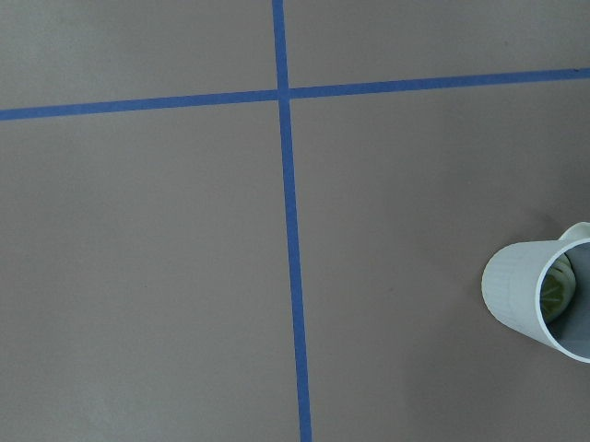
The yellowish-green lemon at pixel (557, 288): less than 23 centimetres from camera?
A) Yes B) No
B
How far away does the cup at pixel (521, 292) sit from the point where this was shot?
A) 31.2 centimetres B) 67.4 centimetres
A
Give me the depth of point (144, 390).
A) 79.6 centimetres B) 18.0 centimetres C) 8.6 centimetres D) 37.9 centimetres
D
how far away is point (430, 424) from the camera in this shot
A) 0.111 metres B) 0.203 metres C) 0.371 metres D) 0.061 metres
C
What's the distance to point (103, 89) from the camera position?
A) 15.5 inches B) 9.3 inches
A
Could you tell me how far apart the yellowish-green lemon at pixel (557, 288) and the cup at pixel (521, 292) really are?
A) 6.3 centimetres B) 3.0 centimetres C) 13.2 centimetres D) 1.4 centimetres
A
